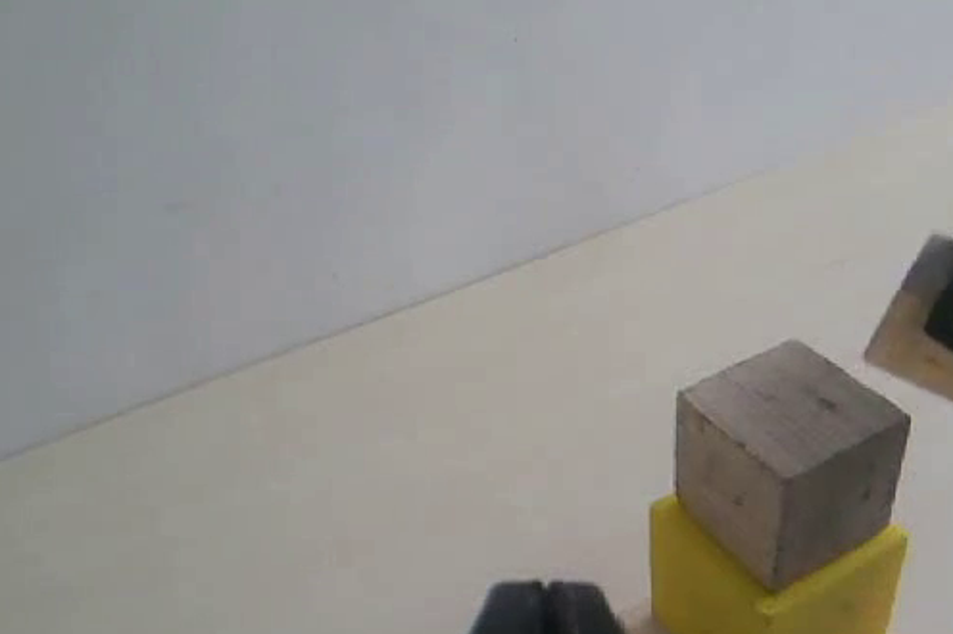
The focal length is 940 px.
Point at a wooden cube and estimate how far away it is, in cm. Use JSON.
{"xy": [788, 448], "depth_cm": 27.4}
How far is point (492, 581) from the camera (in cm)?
49.5
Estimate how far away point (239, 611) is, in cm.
49.3
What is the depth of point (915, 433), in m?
0.55
